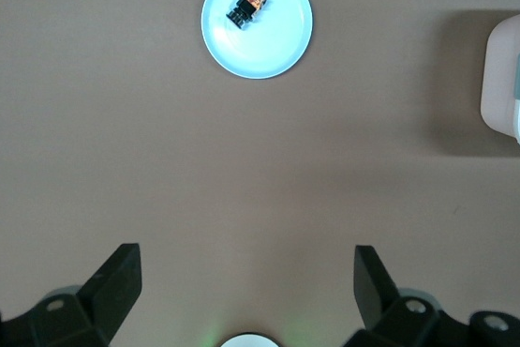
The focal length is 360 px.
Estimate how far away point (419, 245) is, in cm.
68.7
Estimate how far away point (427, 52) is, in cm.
63.1
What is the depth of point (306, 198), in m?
0.671
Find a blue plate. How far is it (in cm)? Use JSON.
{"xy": [270, 43], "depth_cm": 62.3}
